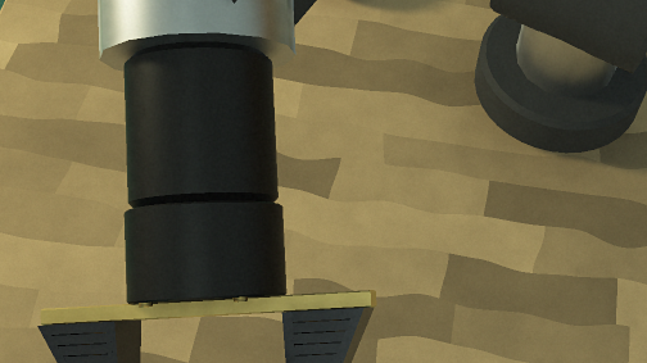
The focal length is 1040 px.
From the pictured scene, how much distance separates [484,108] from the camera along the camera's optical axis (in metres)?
0.744

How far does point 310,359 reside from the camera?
360mm

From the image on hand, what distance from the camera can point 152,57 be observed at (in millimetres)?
366

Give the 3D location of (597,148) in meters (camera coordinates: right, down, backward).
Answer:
(0.194, -0.024, -0.728)

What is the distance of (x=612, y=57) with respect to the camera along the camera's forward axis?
64.7 centimetres

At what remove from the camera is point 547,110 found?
707mm

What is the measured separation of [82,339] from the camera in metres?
0.374

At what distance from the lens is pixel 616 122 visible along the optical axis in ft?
2.324

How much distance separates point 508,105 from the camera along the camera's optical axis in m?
0.713

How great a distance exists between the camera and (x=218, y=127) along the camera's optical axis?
0.361 m
